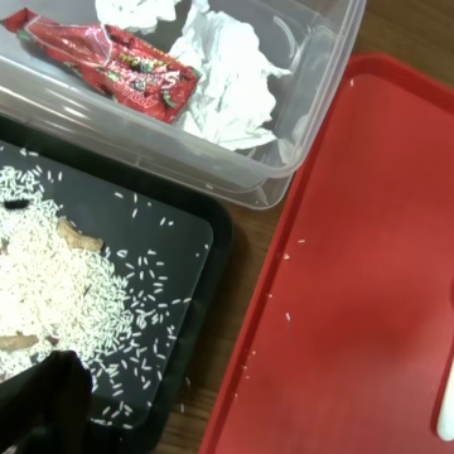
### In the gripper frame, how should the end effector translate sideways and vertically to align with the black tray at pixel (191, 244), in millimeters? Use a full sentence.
It's 74 mm to the left and 79 mm down in the gripper's frame.

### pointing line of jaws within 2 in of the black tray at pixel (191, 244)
no

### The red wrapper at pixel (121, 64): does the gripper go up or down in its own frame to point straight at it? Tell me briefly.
You'd move up.

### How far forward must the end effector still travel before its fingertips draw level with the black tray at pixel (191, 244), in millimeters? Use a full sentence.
Depth-wise, along the approach, the black tray at pixel (191, 244) lies in front of the fingers by 210 mm.

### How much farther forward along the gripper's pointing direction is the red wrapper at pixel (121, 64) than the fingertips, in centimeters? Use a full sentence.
Only counting the approach direction, the red wrapper at pixel (121, 64) is forward of the fingertip plane by 25.1 cm.

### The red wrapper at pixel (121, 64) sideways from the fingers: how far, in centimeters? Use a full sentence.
In the left-right direction, the red wrapper at pixel (121, 64) is displaced from the claw by 12.1 cm to the left.

